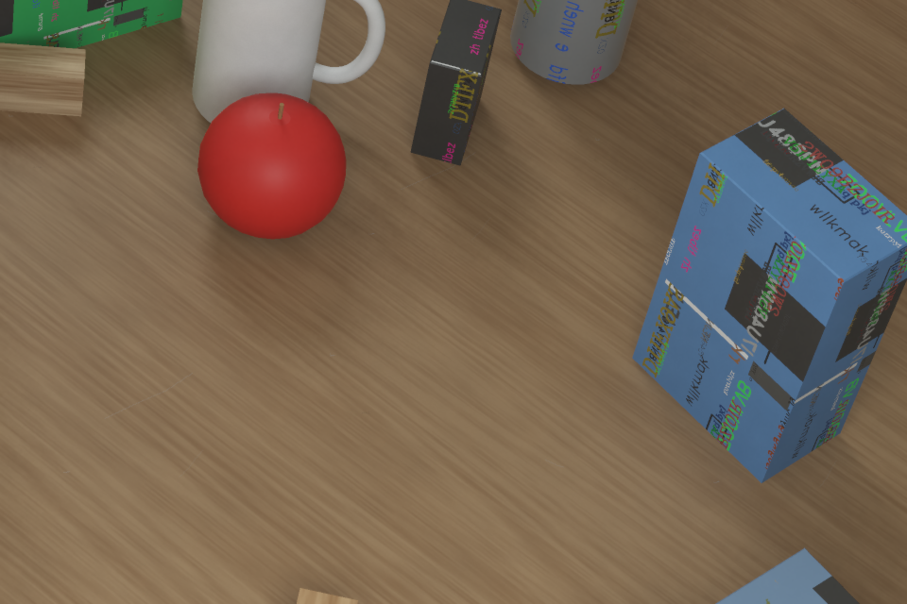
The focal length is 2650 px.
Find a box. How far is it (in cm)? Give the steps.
Position in the image: (455, 80)
Edge pixels: (427, 74), (482, 87)
Span in pixels = sqrt((482 - 427)^2 + (87 - 74)^2) = 57 px
Real span: about 3.2 cm
Distance = focal length * real span / span in pixels = 2650 * 3.2 / 57 = 148.8 cm
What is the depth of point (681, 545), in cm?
139.7
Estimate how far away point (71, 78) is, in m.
1.510
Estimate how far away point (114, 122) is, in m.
1.534
